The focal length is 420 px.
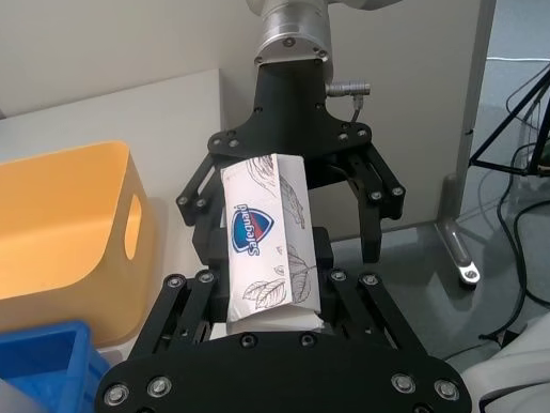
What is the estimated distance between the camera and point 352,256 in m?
1.486

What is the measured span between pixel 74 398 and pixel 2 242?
314 mm

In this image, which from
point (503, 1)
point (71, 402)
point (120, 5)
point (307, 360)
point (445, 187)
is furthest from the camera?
point (503, 1)

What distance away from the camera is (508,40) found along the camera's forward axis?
2.360 m

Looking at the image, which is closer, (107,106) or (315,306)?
(315,306)

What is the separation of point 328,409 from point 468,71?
3.707ft

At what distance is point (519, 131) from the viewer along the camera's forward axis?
1913mm

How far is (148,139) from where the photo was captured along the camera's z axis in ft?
2.324

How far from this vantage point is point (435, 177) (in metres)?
1.315

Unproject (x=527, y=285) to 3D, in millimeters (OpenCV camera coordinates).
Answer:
(820, 255, 1406)

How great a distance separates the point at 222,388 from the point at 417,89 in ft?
3.541

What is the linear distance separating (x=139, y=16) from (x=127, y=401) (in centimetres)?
80.8

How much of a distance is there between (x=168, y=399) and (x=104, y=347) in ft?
1.241

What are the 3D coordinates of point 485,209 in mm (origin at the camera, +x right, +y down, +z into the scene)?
(818, 10, 1670)

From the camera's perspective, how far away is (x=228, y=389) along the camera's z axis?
0.104 meters

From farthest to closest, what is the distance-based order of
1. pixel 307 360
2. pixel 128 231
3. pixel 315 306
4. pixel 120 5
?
pixel 120 5
pixel 128 231
pixel 315 306
pixel 307 360

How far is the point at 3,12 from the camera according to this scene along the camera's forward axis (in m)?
0.716

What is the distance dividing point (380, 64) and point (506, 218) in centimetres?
97.2

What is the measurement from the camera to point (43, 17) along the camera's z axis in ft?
2.409

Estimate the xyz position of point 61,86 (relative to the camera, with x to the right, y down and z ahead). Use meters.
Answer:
(-0.434, -0.244, 0.824)

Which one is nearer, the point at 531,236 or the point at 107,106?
the point at 107,106

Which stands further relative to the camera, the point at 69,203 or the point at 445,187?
the point at 445,187

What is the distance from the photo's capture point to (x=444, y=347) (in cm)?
127.8
